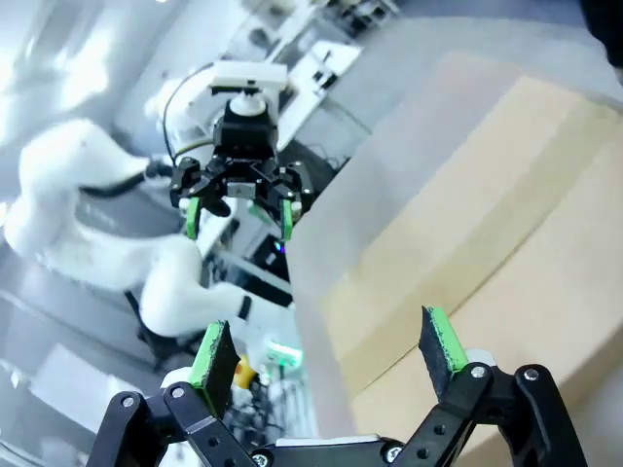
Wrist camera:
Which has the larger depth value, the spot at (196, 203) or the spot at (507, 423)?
The spot at (196, 203).
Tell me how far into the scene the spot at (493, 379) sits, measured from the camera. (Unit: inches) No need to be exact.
Approx. 4 inches.
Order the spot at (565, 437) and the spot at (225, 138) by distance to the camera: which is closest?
The spot at (565, 437).
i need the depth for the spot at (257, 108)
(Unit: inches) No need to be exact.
Approx. 15 inches.
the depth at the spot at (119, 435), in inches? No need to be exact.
Approx. 3 inches.
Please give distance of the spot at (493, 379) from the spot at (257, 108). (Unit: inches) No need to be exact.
Approx. 15 inches.
